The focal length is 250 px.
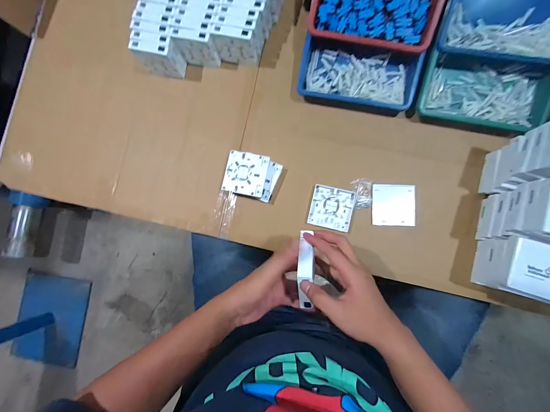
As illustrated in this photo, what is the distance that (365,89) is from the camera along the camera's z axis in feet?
1.734

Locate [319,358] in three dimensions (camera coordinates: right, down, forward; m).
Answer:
(0.058, 0.199, 0.325)

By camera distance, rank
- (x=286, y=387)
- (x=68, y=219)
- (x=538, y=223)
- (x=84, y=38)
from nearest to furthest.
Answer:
(x=286, y=387), (x=538, y=223), (x=84, y=38), (x=68, y=219)

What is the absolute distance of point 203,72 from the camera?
1.955 feet

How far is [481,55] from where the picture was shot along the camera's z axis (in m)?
0.486

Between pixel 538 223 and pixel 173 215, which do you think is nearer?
pixel 538 223

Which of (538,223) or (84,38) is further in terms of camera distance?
(84,38)

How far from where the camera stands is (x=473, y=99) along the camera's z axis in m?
0.510

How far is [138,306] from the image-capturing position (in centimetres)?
132.7

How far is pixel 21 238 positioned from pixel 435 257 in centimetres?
158.2

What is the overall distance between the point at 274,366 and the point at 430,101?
574 millimetres

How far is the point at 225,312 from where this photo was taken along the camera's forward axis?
34.3 cm

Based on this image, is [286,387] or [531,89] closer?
[286,387]

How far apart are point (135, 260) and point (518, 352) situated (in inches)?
76.77

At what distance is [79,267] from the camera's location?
1.352 metres

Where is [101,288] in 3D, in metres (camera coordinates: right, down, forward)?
(-0.932, 0.444, 1.337)

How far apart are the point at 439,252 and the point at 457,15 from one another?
1.507ft

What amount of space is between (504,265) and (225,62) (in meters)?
0.694

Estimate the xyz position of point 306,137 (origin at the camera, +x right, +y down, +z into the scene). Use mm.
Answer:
(71, -154, 558)

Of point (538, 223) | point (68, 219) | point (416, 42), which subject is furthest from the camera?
point (68, 219)

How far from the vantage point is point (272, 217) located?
54.1 centimetres

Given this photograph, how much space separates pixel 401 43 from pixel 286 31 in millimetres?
252

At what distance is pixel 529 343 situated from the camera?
1.146 metres
